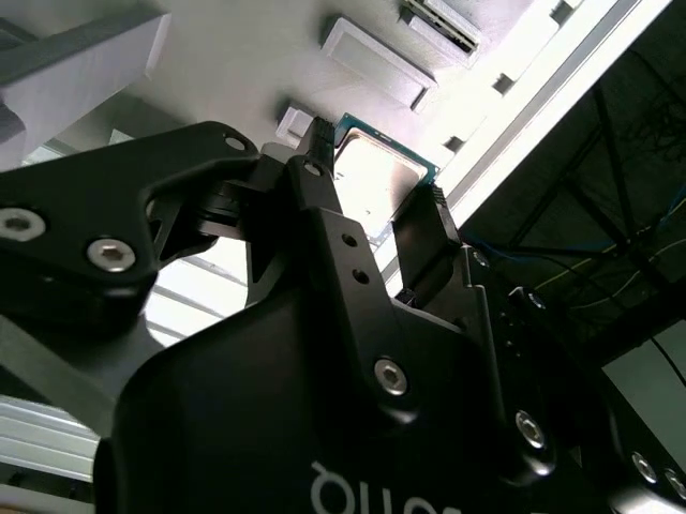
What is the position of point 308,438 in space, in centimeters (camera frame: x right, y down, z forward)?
(-0.5, 2.6, 6.1)

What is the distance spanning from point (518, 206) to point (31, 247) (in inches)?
51.10

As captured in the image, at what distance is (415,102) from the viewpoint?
214 millimetres

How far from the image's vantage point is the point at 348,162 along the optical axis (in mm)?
146

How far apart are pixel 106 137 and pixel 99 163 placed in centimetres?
18.2

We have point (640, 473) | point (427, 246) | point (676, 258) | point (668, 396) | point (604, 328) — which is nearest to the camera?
point (640, 473)

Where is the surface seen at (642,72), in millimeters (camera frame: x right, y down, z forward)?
(734, -446, 1021)

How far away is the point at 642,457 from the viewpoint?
0.287ft

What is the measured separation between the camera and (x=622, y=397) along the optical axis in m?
0.102

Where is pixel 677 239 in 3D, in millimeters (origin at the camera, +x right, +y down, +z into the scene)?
(1057, -50, 1316)

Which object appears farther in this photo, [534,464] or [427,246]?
[427,246]

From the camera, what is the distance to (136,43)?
0.177 meters

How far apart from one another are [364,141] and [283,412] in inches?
3.99

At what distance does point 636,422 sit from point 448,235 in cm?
6.8

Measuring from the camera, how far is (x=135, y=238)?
2.74 inches

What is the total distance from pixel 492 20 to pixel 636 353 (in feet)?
3.985

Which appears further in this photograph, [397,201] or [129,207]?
[397,201]

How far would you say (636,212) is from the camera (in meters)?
1.250

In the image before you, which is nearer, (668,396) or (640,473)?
(640,473)

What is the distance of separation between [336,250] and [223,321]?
0.088 ft

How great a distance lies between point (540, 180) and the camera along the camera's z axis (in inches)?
46.30

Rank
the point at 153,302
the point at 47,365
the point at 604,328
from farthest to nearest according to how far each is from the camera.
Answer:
1. the point at 604,328
2. the point at 153,302
3. the point at 47,365

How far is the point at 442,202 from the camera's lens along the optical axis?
150 mm
